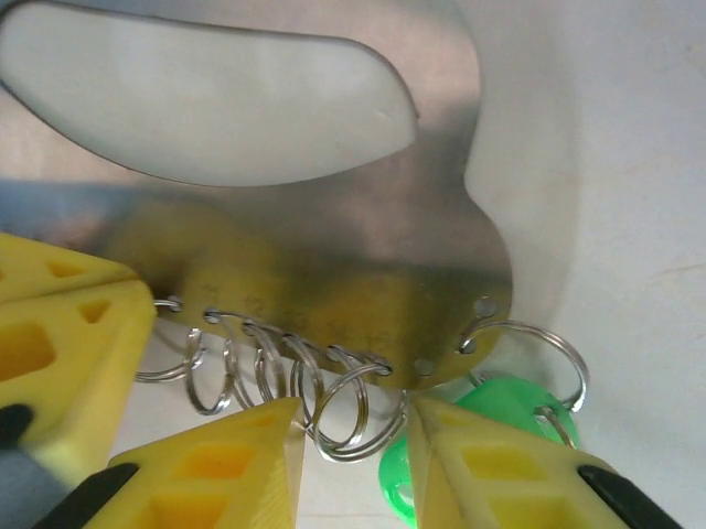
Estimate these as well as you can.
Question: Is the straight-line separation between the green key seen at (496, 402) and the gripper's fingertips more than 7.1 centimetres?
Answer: No

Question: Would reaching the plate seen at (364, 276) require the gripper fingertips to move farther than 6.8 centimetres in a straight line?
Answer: No

